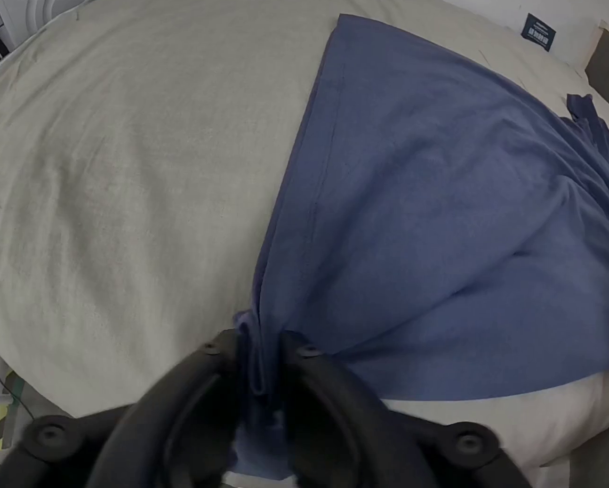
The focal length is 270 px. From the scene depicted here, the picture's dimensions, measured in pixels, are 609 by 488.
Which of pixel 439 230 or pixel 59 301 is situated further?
pixel 439 230

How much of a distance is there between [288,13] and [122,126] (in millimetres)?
283

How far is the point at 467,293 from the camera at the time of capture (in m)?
0.146

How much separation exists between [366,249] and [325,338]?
5.4 cm

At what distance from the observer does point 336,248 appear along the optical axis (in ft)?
0.482

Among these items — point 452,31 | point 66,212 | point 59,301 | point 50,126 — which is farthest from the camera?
point 452,31

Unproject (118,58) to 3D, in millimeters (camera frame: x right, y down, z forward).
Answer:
(-212, -216, 208)

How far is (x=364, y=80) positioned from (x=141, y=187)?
0.678 ft

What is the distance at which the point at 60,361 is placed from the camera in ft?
0.318

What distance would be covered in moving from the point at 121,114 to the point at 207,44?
0.134 meters

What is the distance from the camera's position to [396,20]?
305mm

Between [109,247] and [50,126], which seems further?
[50,126]

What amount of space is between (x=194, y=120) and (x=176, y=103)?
0.032 metres

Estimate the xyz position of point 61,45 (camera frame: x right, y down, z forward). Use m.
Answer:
(-0.407, -0.334, 0.234)

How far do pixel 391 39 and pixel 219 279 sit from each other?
33.3 cm

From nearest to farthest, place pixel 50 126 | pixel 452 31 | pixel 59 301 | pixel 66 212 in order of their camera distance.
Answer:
pixel 59 301
pixel 66 212
pixel 50 126
pixel 452 31

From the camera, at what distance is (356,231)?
153 mm

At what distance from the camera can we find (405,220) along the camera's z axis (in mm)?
159

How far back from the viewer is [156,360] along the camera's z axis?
107mm

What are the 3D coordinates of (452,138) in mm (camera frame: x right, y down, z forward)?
(127, -84, 195)

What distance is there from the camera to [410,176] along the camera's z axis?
0.173 metres

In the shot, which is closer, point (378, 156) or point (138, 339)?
point (138, 339)

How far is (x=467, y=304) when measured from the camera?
14.4 centimetres
